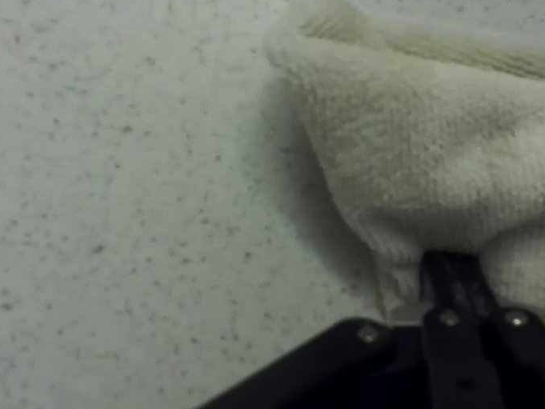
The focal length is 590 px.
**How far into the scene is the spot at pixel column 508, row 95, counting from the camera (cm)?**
14.3 centimetres.

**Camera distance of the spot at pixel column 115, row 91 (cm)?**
17.1 centimetres.

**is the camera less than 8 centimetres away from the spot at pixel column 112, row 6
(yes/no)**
No.

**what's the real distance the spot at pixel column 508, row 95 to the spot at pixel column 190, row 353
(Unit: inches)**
4.4 inches.

